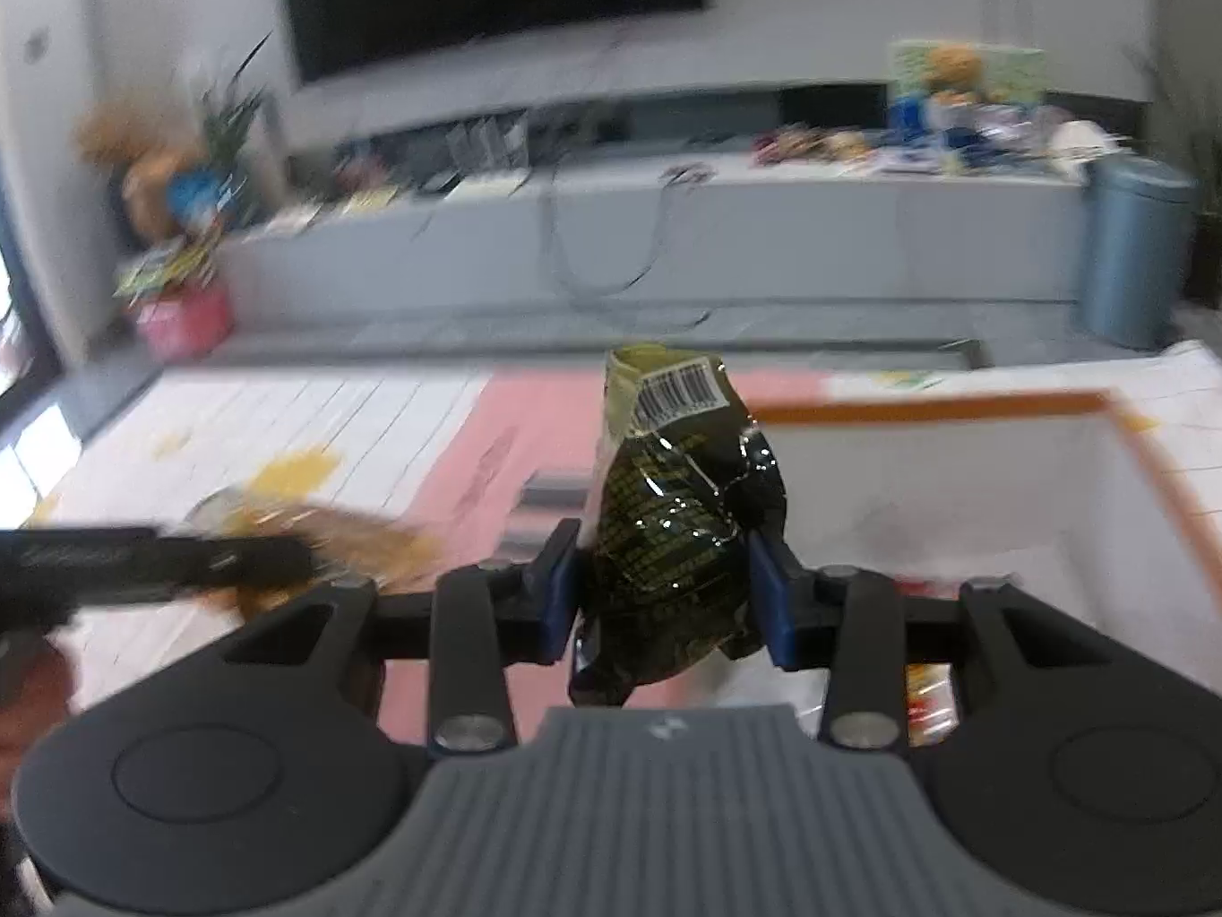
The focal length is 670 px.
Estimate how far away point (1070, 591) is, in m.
0.31
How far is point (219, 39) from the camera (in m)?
1.59
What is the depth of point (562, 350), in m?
1.49
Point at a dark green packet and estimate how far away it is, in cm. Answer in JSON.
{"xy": [687, 473], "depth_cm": 13.2}
